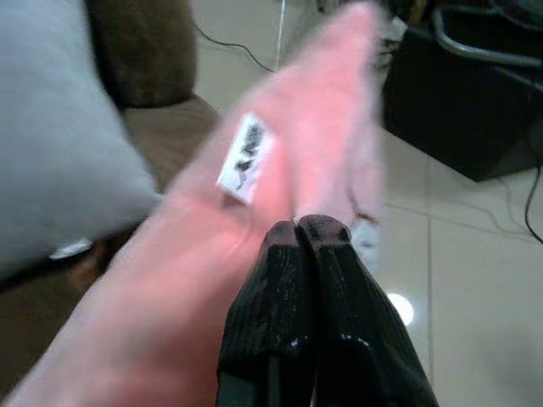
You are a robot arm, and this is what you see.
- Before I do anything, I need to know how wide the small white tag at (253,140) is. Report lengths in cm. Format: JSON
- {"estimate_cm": 1.3}
